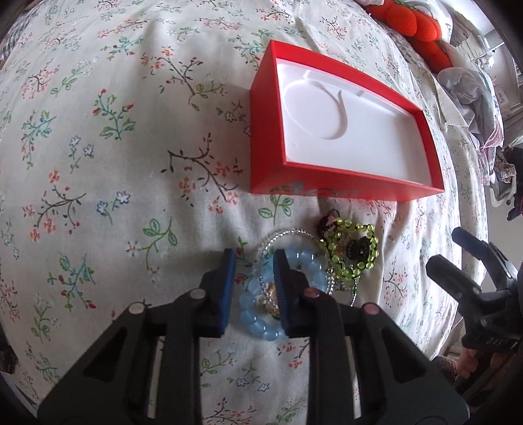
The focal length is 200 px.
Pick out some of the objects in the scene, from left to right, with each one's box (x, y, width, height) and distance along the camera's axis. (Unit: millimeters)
- blue bead bracelet: [239, 229, 95, 112]; 125 mm
- red box: [250, 41, 195, 161]; 122 mm

